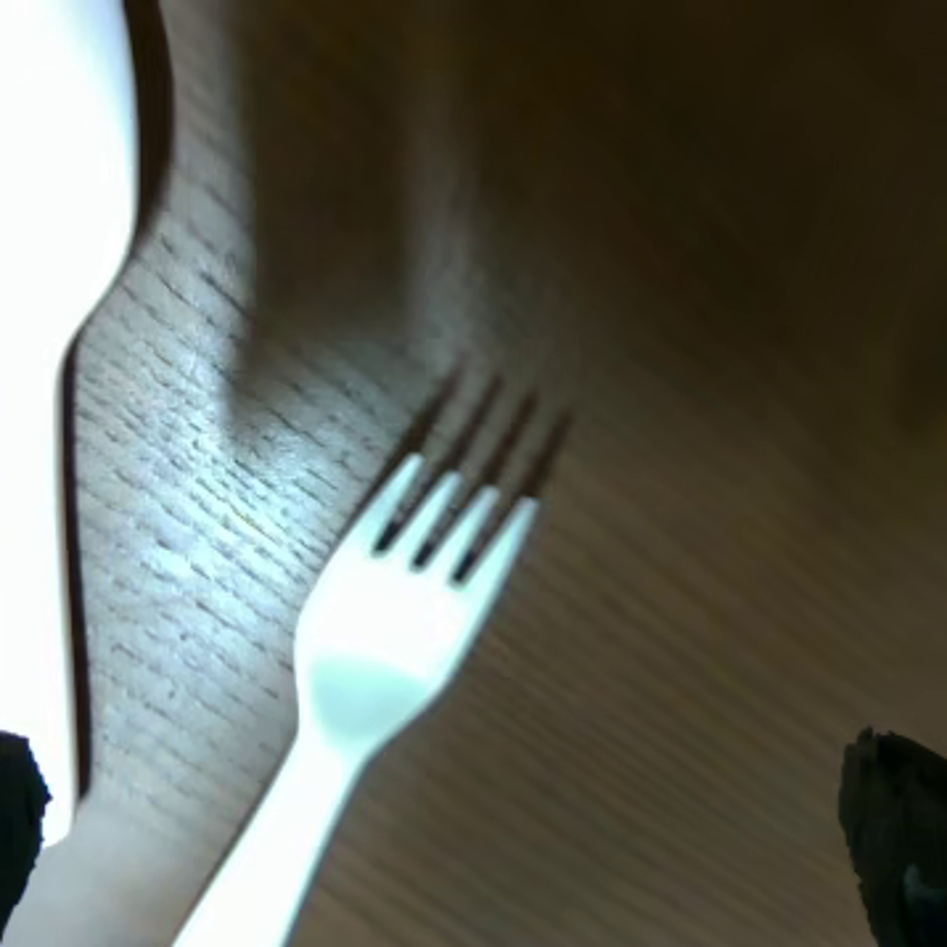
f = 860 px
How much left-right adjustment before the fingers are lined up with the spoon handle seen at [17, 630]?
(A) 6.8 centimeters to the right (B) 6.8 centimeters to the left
(B)
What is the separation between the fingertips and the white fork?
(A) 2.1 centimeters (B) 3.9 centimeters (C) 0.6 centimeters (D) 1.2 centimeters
(B)
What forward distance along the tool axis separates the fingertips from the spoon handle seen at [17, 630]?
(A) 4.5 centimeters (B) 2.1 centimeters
(A)
